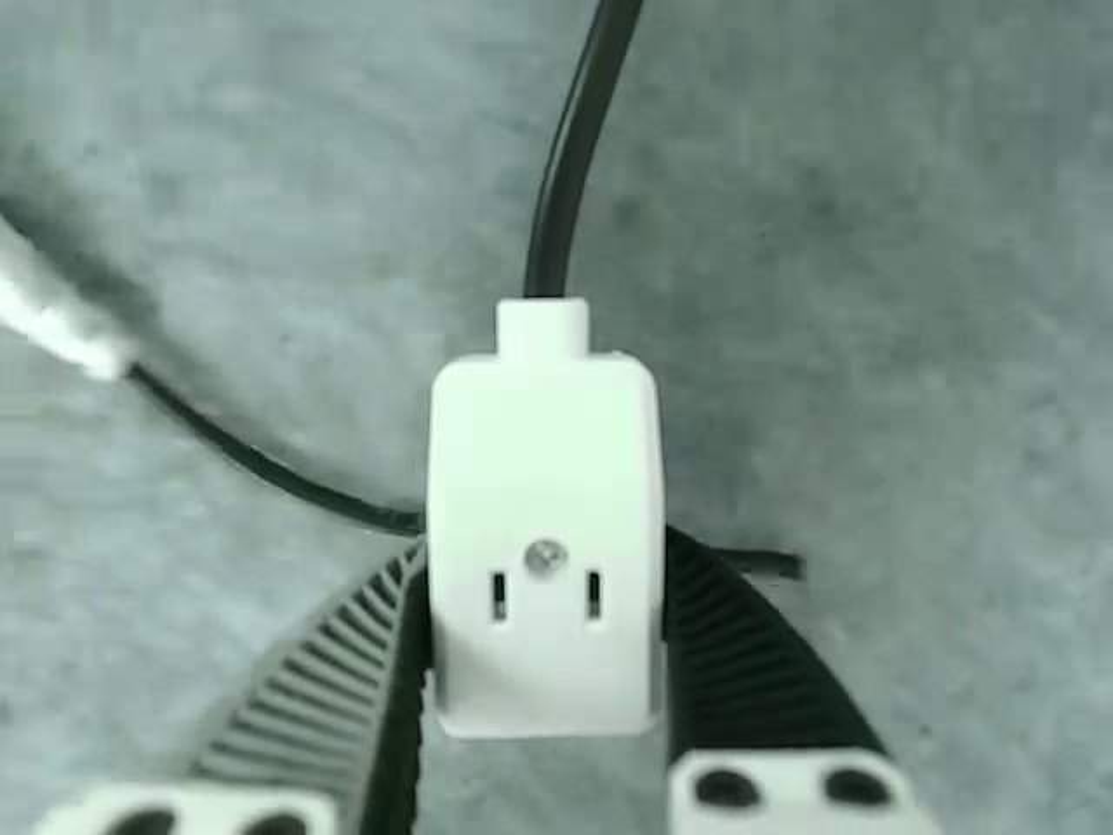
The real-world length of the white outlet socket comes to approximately 6 centimetres.
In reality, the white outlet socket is 3 centimetres wide.
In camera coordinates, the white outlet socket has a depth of 10 centimetres.
